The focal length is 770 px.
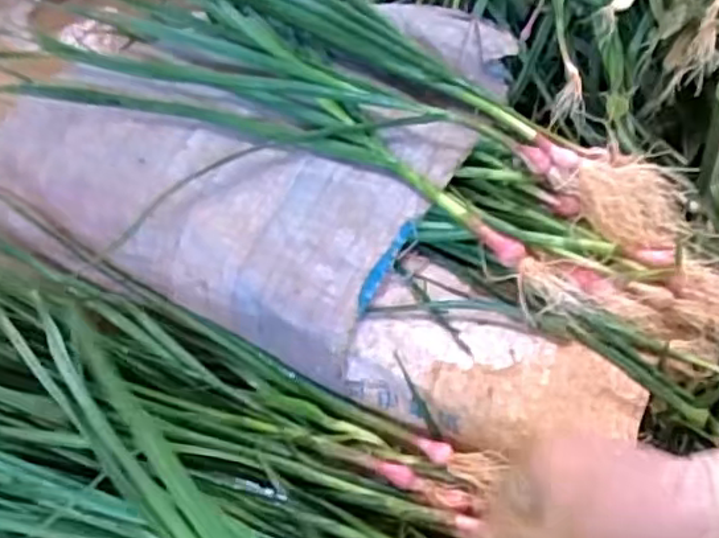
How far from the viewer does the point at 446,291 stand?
53.6 cm

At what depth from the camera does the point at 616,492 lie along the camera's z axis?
343 millimetres

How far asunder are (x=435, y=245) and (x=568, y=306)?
11.1cm

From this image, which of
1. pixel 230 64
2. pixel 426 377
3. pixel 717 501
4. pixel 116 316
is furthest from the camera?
pixel 230 64

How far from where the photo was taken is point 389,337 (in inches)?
20.11

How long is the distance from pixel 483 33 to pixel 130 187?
1.062 feet

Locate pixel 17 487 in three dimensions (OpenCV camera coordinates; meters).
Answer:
(-0.192, 0.123, 0.464)

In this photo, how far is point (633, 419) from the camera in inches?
18.69

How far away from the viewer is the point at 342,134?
567 mm

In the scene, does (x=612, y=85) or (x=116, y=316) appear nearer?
(x=116, y=316)

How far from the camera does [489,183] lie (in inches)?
23.67

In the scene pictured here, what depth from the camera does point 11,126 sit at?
2.109 ft

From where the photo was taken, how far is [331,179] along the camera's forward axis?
0.56 metres

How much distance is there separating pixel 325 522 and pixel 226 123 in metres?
0.30

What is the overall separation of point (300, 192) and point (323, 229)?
0.04 m

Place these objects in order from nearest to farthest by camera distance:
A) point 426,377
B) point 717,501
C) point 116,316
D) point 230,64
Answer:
point 717,501, point 426,377, point 116,316, point 230,64

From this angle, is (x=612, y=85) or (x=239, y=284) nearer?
(x=239, y=284)

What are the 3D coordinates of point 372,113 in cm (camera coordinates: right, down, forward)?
(1.1, -11.9, 58.1)

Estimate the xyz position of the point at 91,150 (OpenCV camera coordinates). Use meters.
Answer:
(-0.203, -0.092, 0.609)

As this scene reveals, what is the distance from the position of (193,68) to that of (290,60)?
8.7 centimetres

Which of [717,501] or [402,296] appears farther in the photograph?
[402,296]

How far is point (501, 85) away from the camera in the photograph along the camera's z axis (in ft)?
2.16

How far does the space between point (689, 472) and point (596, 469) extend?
1.67 inches
